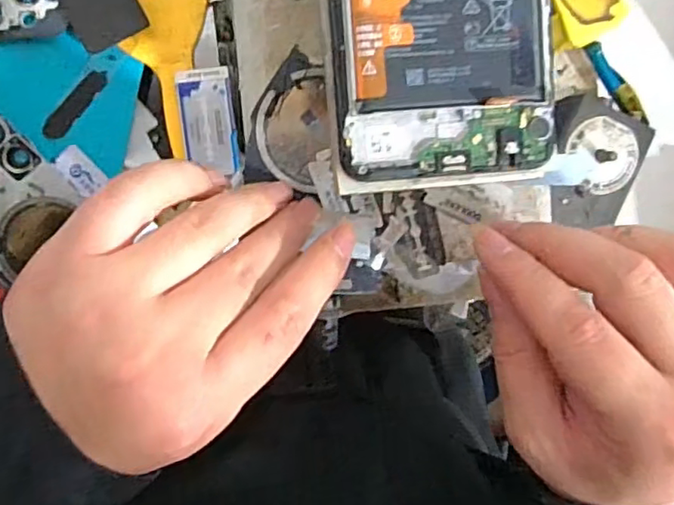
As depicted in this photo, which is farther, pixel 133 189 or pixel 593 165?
pixel 593 165

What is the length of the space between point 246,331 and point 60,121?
6.88 inches

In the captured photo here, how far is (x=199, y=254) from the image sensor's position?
0.193 m

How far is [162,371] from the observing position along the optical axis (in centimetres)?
17.3

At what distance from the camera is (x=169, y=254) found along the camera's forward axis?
0.187 metres

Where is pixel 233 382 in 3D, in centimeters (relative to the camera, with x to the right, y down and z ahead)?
(-3.2, 3.9, 18.5)

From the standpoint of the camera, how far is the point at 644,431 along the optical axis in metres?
0.189

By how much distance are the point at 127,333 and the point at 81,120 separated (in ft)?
0.545

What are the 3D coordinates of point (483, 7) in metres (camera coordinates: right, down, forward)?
(0.048, -0.081, 0.188)

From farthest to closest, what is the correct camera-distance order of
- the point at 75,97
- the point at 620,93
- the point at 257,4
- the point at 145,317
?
the point at 620,93
the point at 75,97
the point at 257,4
the point at 145,317

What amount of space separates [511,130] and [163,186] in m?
0.118

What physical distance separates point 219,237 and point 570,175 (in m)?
0.164

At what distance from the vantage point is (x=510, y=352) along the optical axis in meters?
0.228

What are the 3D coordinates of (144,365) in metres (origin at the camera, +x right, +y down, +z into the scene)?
(-0.055, 0.032, 0.171)

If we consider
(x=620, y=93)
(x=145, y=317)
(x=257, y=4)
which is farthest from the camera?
(x=620, y=93)

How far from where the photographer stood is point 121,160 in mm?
300

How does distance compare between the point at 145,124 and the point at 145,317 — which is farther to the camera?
the point at 145,124

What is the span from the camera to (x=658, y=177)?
0.825m

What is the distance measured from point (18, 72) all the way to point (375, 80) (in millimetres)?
200

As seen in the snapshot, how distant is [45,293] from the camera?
17.7 cm

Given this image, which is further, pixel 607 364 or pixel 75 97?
pixel 75 97

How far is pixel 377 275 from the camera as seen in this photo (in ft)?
0.846

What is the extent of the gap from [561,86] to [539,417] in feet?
0.668
